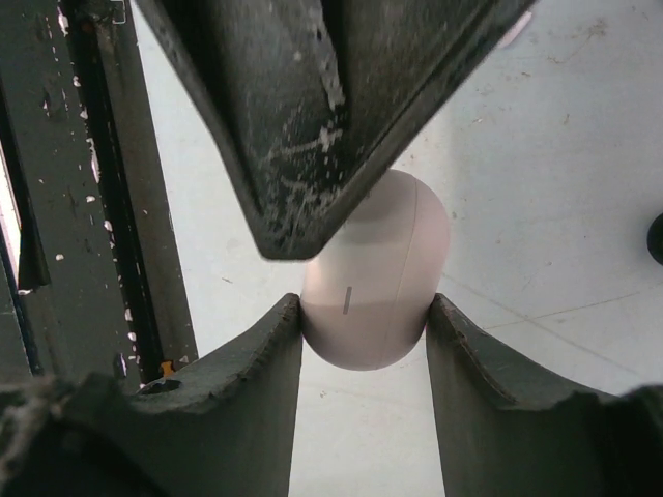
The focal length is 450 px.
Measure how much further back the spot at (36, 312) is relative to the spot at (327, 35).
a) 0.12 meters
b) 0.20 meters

b

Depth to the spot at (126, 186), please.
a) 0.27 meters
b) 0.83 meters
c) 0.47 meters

a

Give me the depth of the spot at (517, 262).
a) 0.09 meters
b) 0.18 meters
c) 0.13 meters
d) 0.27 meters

d

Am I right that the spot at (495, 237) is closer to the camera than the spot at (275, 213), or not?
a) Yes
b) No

b

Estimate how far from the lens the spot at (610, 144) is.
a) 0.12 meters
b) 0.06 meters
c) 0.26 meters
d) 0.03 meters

c

